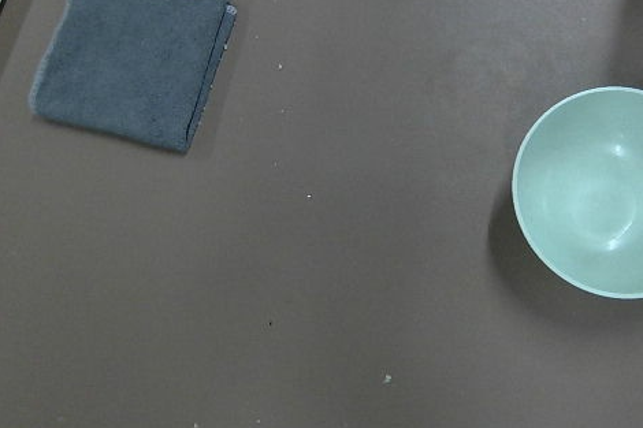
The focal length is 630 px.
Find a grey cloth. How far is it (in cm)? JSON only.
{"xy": [129, 64], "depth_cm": 46.9}
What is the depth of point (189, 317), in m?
0.44
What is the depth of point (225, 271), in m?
0.45
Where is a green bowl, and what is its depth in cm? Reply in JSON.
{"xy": [621, 181], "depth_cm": 43.5}
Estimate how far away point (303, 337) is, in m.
0.43
